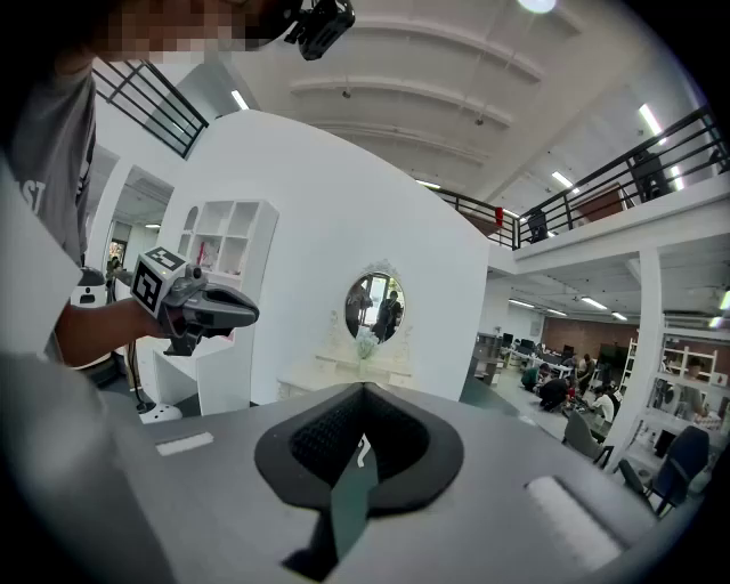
1. Report the depth value at pixel [475, 309].
A: 54 cm
B: 214 cm
C: 135 cm
D: 85 cm
C
2. Report the depth value at pixel [298, 373].
A: 153 cm
B: 233 cm
C: 100 cm
C
3. Report the depth value at pixel [514, 205].
A: 208 cm
B: 410 cm
C: 148 cm
D: 292 cm
B
4. Report the depth value at pixel [274, 373].
A: 136 cm
B: 282 cm
C: 32 cm
D: 66 cm
A
5. Report the depth value at pixel [443, 374].
A: 62 cm
B: 133 cm
C: 29 cm
B
6. Report the depth value at pixel [452, 161].
A: 236 cm
B: 424 cm
B
